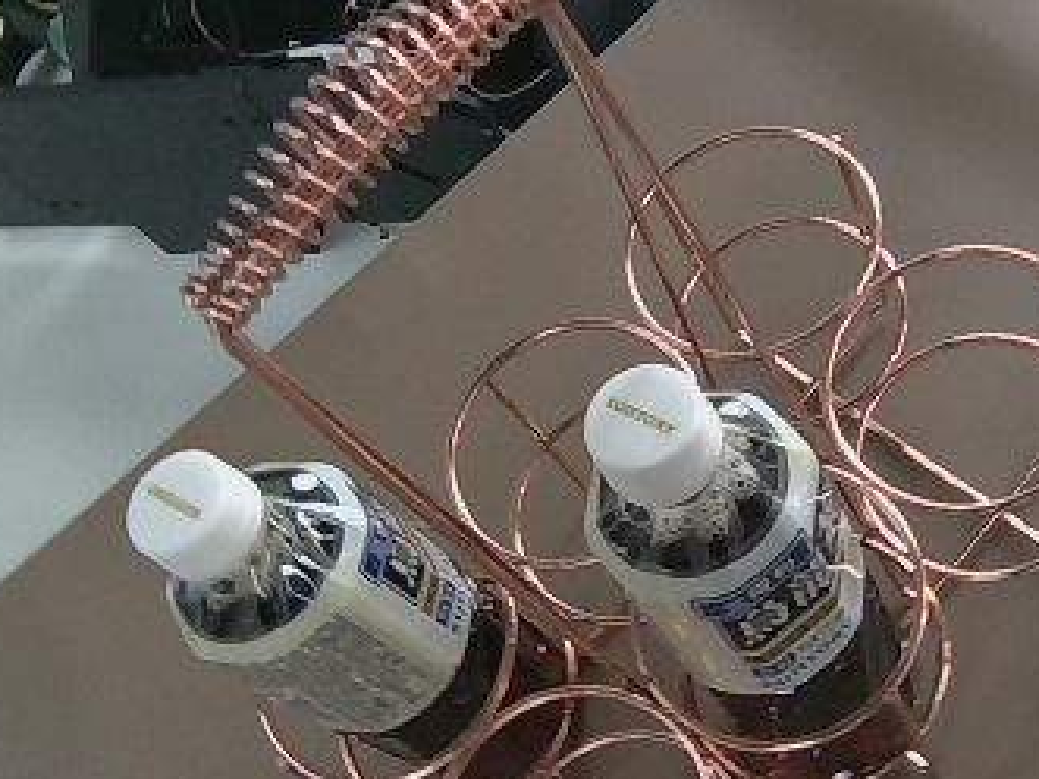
Set the gripper width for the bottle at column 714, row 516: how wide is it? Reply in plain English. The bottle at column 714, row 516: about 2.3 inches.
What's the z-distance of the bottle at column 714, row 516 from the camera? Reply in plain English. Close to 13.8 inches.
